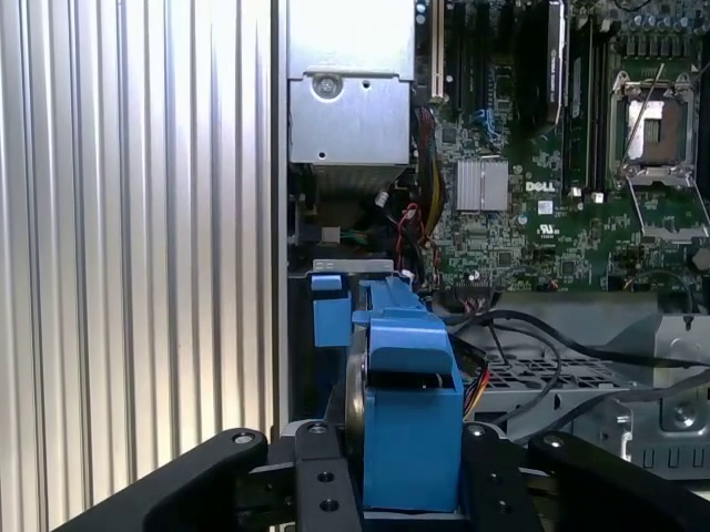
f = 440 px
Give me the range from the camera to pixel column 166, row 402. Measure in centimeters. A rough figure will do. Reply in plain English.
Pixel column 166, row 402 appears at a camera distance of 40 centimeters.
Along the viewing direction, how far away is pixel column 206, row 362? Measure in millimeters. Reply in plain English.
The distance from the camera to pixel column 206, row 362 is 403 millimeters.
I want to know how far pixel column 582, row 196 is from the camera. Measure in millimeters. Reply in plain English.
Pixel column 582, row 196 appears at a camera distance of 367 millimeters.
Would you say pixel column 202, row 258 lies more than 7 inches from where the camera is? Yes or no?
Yes
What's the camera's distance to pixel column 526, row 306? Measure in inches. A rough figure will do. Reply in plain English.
Pixel column 526, row 306 has a depth from the camera of 16 inches.
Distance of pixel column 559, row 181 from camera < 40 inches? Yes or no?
Yes
